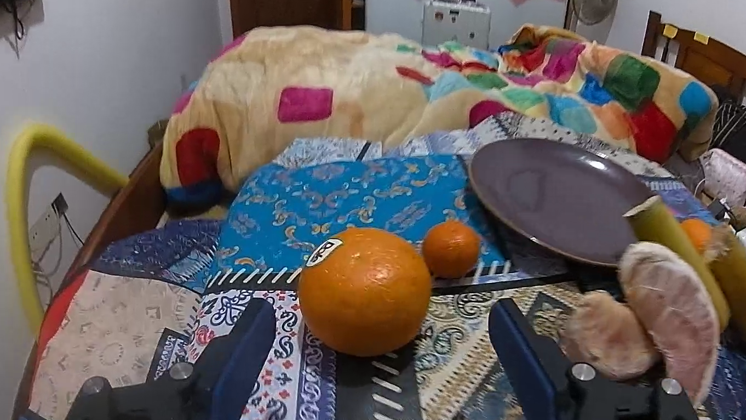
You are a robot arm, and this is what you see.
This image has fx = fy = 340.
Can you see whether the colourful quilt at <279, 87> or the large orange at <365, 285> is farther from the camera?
The colourful quilt is deeper.
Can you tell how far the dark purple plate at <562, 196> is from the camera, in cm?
27.5 cm, roughly.
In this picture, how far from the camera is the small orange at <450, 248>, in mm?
196 mm from the camera.
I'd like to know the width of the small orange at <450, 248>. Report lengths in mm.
It's about 34 mm across.
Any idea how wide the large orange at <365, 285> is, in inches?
It measures about 2.4 in.
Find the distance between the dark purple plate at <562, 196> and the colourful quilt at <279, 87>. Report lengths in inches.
Somewhere around 19.1 in.
